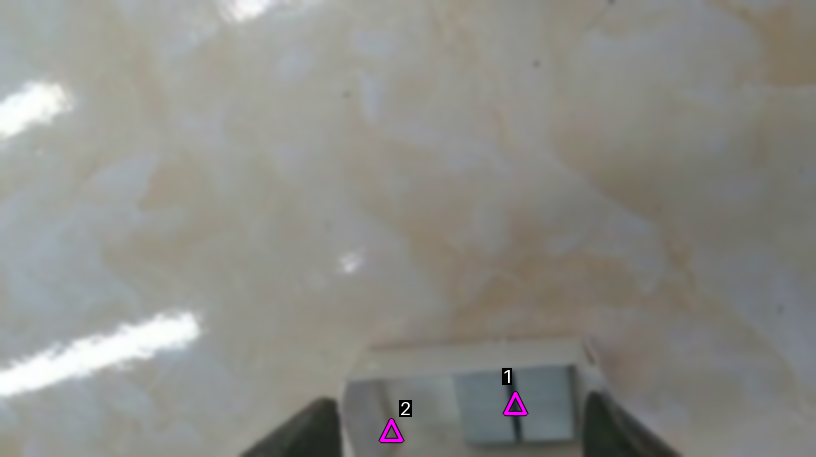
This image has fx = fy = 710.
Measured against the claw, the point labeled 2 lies left.
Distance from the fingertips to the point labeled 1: 0.020 m.
